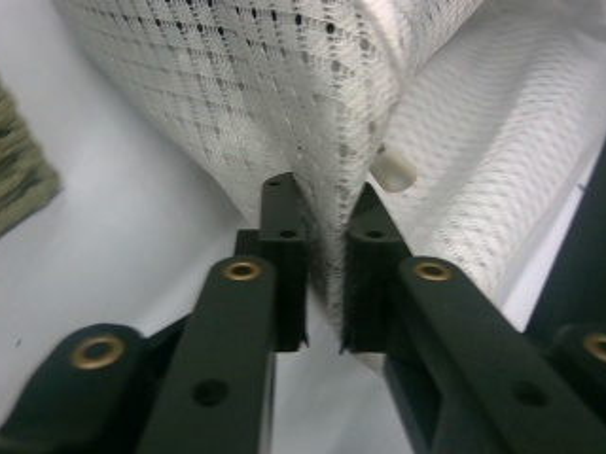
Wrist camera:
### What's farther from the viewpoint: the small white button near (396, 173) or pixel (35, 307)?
the small white button near (396, 173)

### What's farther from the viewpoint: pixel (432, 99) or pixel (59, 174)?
pixel (432, 99)

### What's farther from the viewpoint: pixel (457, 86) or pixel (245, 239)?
pixel (457, 86)

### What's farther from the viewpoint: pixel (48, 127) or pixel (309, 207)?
pixel (48, 127)

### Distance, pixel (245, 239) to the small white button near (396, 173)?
81 mm

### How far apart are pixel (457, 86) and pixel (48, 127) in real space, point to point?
181 mm

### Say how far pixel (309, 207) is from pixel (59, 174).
102 mm

